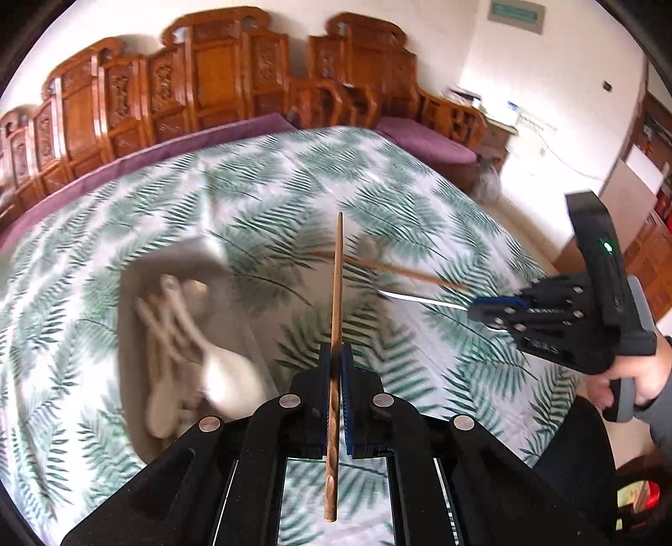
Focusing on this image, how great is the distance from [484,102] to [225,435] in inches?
84.43

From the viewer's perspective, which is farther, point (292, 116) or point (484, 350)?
point (292, 116)

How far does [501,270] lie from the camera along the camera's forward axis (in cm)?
35.0

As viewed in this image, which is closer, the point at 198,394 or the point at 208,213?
the point at 198,394

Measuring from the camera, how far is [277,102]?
1.003 metres

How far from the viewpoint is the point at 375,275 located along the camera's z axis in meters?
0.309

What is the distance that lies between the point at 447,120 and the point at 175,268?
147.9 centimetres

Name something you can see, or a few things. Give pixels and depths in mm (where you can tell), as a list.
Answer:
- white tray [135,336]: 195 mm
- wooden chopstick [336,294]
- carved chairs [219,80]: 806 mm

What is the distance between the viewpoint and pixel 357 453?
63 mm

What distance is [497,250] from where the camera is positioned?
0.381 meters

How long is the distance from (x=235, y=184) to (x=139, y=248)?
0.666ft

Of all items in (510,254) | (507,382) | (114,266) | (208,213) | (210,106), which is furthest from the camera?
(210,106)

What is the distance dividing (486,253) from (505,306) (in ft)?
0.718

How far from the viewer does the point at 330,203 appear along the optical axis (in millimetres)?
395

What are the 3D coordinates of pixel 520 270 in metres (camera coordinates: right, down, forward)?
(0.314, -0.026, 0.359)

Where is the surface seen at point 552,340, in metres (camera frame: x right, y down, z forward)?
(0.148, 0.038, 0.128)

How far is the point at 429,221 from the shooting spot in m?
0.401

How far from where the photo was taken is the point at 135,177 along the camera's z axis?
1.385 feet
